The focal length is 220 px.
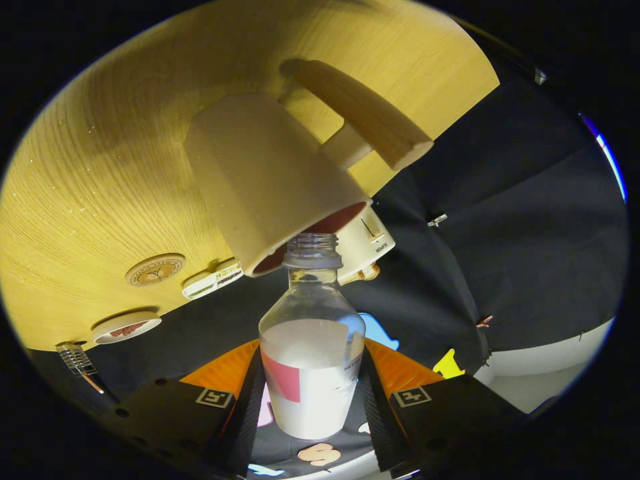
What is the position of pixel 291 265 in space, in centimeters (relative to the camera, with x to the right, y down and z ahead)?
(-1.4, 1.4, 10.4)

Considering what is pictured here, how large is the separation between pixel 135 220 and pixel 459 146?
1.132 metres

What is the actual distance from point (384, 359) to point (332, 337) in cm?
3.8

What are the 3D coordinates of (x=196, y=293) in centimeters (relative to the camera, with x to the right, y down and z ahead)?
(-24.2, 11.7, 36.8)

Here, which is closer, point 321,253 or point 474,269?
point 321,253

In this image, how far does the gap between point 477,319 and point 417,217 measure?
0.825m

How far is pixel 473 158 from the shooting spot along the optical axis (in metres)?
0.753

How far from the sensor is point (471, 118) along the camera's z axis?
2.085ft

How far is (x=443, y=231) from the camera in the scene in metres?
1.063

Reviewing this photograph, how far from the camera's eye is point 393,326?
81.3 centimetres

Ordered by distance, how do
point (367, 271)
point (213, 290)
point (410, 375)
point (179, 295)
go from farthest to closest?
point (367, 271) → point (213, 290) → point (179, 295) → point (410, 375)

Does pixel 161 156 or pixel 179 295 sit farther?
pixel 179 295

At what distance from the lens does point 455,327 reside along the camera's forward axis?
0.919 meters

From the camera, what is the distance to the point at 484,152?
694mm

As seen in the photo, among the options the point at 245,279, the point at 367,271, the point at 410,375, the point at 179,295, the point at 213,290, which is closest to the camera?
the point at 410,375

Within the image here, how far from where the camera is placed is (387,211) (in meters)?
1.055

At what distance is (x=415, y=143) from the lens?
6.7cm

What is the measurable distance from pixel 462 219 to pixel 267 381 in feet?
3.818

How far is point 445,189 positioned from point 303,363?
1.126 metres

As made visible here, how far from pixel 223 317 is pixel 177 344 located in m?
0.203

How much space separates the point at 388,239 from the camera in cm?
46.4

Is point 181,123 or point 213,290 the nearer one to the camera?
point 181,123

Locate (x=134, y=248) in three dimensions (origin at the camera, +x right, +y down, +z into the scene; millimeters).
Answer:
(-181, 7, 156)
